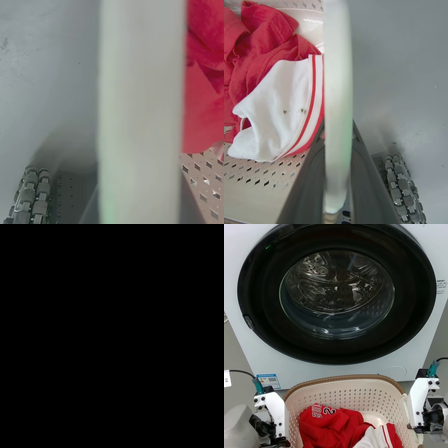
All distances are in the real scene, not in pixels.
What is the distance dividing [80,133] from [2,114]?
0.14m

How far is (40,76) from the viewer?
0.44 metres

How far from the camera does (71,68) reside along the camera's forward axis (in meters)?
0.44

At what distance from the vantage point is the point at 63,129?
0.48 meters

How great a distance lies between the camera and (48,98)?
453 mm

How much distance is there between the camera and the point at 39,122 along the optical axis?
46.4 cm

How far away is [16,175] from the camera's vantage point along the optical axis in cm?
48.6

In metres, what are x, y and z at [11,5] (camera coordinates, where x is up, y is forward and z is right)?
(0.161, 0.385, -0.151)

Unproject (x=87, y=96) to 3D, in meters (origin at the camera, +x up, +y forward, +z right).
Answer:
(0.030, 0.465, -0.045)

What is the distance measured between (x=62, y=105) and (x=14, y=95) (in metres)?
0.08

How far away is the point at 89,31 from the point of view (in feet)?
1.37

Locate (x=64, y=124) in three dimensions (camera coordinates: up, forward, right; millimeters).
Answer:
(-24, 476, -90)

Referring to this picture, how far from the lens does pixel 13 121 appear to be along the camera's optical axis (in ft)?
1.49

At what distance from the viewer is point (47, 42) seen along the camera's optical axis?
0.42 meters
